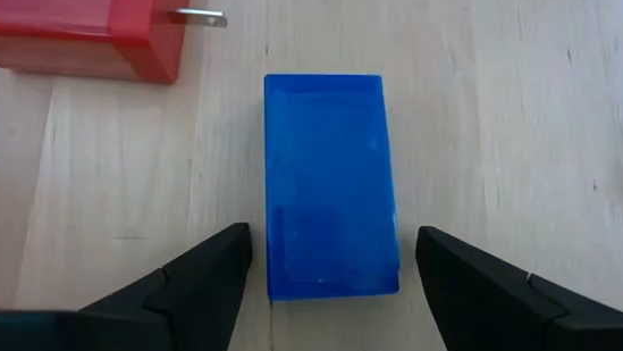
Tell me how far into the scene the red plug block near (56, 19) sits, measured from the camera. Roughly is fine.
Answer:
9 cm.
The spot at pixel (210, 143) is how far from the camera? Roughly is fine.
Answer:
11 cm.
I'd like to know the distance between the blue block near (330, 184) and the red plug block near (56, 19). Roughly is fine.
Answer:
8 cm.
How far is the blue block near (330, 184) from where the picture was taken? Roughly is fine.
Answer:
10 cm.
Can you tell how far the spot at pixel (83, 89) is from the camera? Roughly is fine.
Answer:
11 cm.
